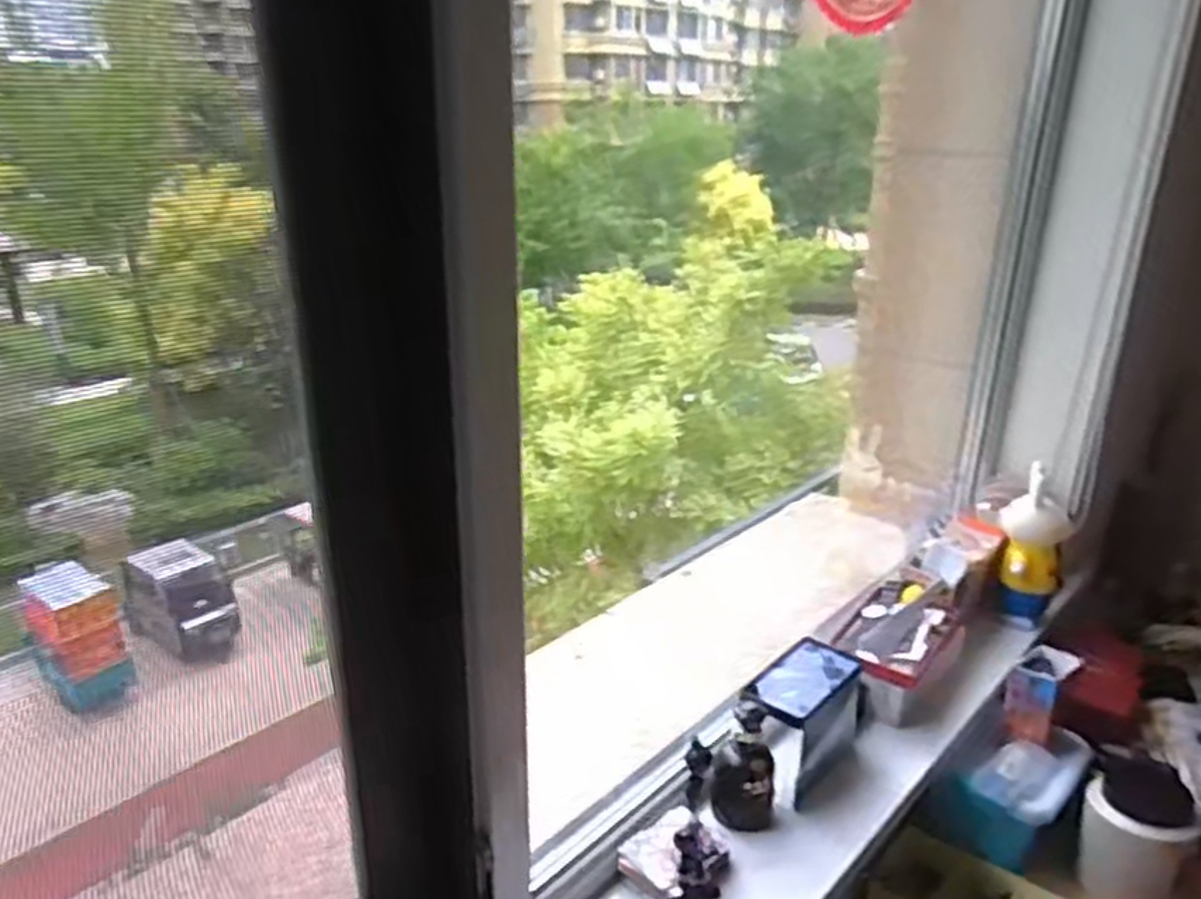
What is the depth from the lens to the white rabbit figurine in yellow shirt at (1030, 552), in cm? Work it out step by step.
Edges: (1035, 462), (1035, 621)
True span across the view ≈ 21.6 cm
Span in the image = 621 - 462 = 159 px
Focal length ≈ 890 px
Distance from the camera = focal length * true span / span in the image = 890 * 21.6 / 159 = 120.9 cm
